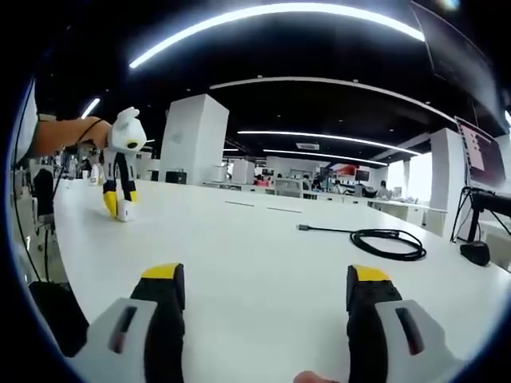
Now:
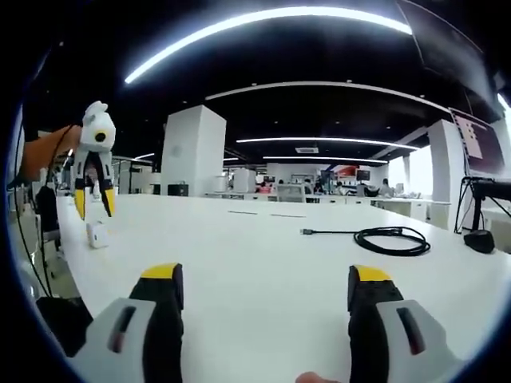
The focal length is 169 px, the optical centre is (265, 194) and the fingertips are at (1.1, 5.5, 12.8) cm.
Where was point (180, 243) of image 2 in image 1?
[178, 233]
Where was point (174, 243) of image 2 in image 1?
[172, 233]
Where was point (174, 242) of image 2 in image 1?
[172, 232]
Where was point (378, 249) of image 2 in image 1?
[375, 251]
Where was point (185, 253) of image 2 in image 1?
[184, 243]
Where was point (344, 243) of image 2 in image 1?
[340, 242]
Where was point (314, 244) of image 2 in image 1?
[311, 241]
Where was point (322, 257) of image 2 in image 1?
[317, 254]
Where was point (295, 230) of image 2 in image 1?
[291, 226]
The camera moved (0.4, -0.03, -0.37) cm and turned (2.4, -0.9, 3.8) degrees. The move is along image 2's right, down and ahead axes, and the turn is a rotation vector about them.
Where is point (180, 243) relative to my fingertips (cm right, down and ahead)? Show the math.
In image 1: (178, 233)
Lens distortion: too large to triangulate
Depth by eye: about 25.4 cm
Right of the camera: about -14.5 cm
Down from the camera: about 8.4 cm
Offset = (right, down, depth) - fingertips = (-14.5, 8.4, 25.4) - (1.1, 5.5, 12.8) = (-15.6, 2.9, 12.6) cm
Between the fingers? no
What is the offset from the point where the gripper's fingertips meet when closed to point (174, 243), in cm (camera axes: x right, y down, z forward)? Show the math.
In image 1: (172, 233)
Lens distortion: too large to triangulate
Depth by eye: about 25.1 cm
Right of the camera: about -15.5 cm
Down from the camera: about 8.4 cm
Offset = (right, down, depth) - fingertips = (-15.5, 8.4, 25.1) - (1.1, 5.5, 12.8) = (-16.6, 2.9, 12.3) cm
Between the fingers? no
